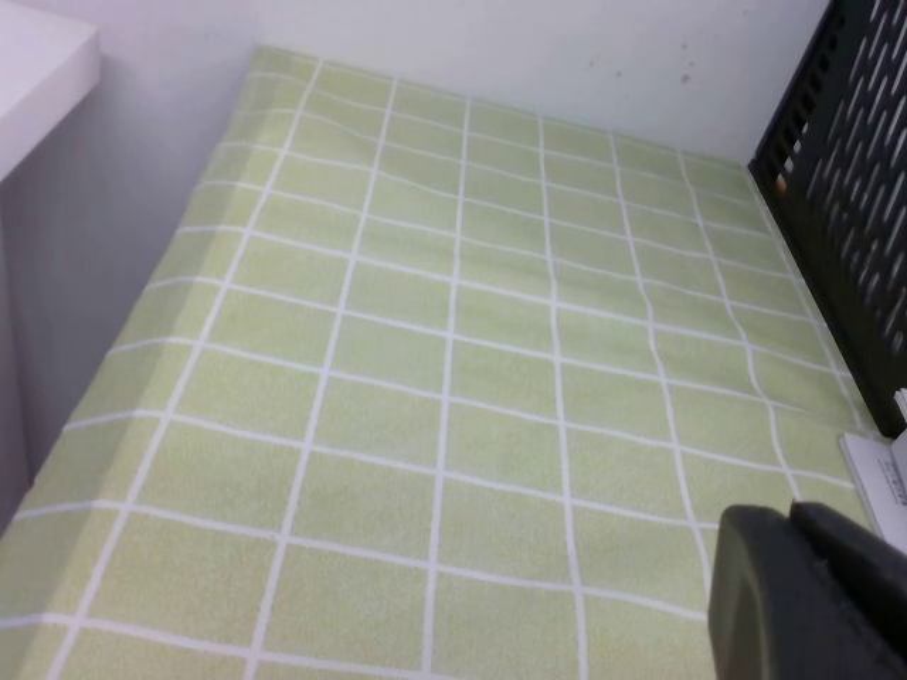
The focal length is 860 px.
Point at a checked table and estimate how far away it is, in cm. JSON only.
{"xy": [425, 354], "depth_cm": 36.5}
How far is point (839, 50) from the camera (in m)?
0.526
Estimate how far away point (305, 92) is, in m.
0.524
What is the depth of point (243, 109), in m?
0.495
